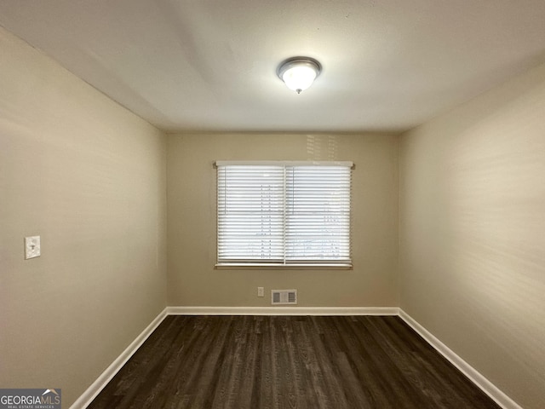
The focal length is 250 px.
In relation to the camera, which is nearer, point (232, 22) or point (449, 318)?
point (232, 22)

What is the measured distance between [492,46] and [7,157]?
266 centimetres

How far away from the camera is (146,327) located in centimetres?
277

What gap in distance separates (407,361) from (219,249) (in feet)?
7.65

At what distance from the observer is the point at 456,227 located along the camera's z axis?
7.56 ft

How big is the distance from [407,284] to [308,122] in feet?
7.53

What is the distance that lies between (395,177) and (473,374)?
2.15m

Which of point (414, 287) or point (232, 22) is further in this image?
point (414, 287)

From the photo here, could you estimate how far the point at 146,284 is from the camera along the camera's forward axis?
9.09ft

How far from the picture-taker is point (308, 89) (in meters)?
1.98

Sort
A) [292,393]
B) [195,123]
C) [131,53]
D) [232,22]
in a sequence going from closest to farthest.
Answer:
[232,22], [131,53], [292,393], [195,123]

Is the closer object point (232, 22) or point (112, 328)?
point (232, 22)

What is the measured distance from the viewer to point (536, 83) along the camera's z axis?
5.32ft

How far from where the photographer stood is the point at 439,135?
8.33 feet

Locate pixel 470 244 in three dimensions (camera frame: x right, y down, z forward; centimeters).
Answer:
(167, 33, 215)

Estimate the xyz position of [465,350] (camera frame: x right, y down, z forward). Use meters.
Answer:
(1.66, 1.26, 2.18)

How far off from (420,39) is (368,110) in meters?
1.10

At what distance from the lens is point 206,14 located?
1.18 metres

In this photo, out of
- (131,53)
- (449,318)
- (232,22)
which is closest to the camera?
(232,22)

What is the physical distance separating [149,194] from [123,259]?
808mm

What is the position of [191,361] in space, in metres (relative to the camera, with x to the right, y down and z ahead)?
(-0.75, 1.44, 2.33)

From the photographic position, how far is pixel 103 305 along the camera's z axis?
2037 mm

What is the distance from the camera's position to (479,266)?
204 centimetres
